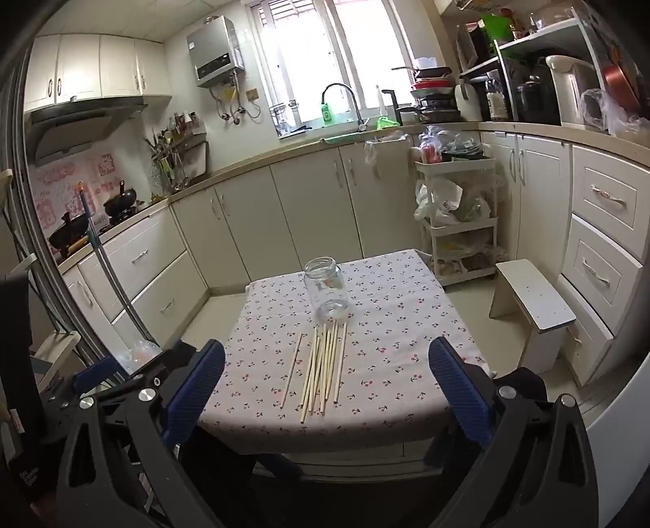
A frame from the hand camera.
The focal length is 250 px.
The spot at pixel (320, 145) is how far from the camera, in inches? About 44.3 in
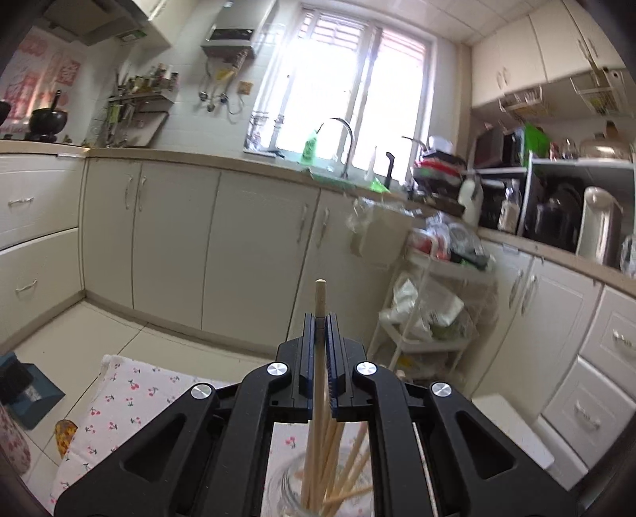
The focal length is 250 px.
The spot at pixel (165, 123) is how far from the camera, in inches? About 45.9 in
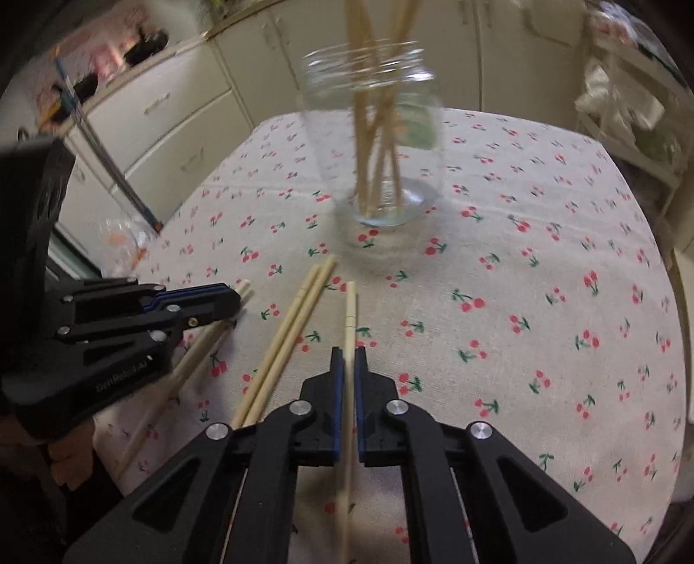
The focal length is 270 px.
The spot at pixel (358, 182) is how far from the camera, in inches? About 6.4 in
